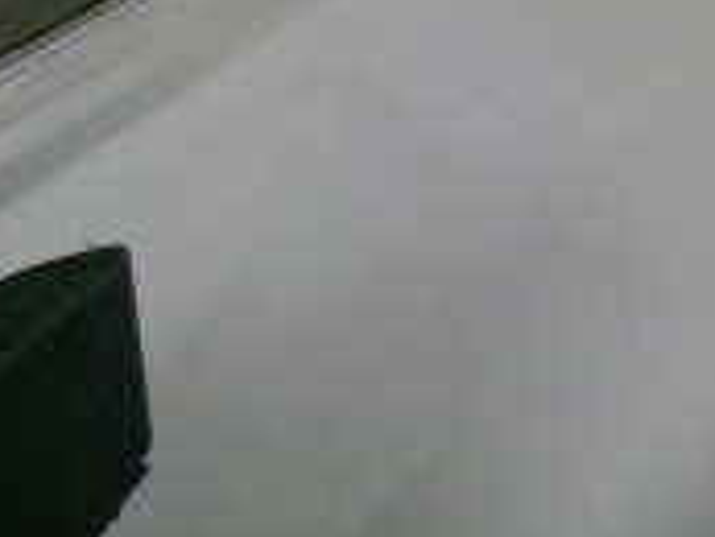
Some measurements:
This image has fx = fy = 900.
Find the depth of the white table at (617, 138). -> ~17.2 cm.
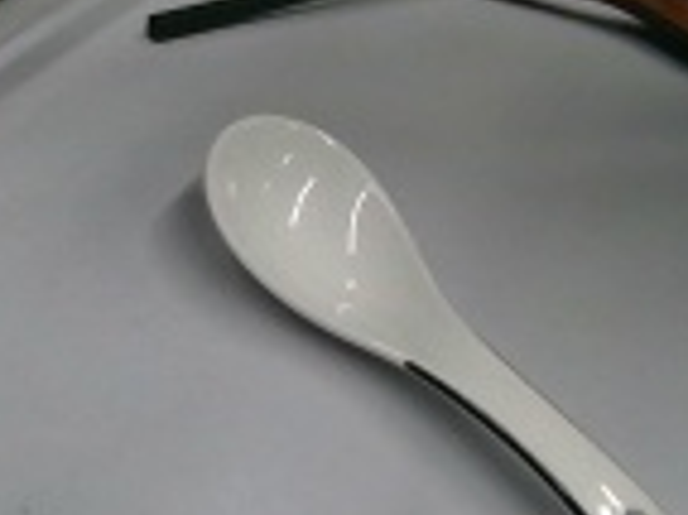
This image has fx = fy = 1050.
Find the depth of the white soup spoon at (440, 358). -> ~20.6 cm.
